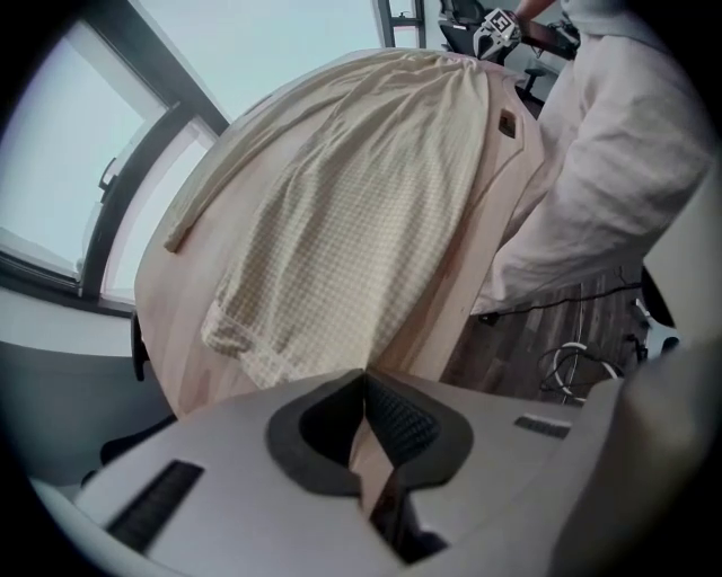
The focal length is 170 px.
Give me the direct distance from pixel (273, 161) to pixel (260, 152).
A: 3.3 cm
B: 6.4 cm
C: 1.7 cm
=> B
From this vantage point, how far off is pixel (260, 152)?
A: 12.8 cm
B: 22.3 cm
=> B
quick q: pixel (291, 321) under 7 cm from the cam?
A: No
B: Yes
=> A
which of pixel (270, 256) and pixel (273, 161) does the camera see from farther away
A: pixel (273, 161)
B: pixel (270, 256)
=> A
Pixel (417, 176) is less than 35 cm from camera, true?
A: Yes
B: No
=> A
Could you check which is nearer to the camera, pixel (283, 296) or pixel (221, 216)?
A: pixel (221, 216)
B: pixel (283, 296)
=> B
Estimate the real-world distance between pixel (417, 176) and pixel (221, 216).
A: 27.5 cm
B: 54.2 cm
=> A
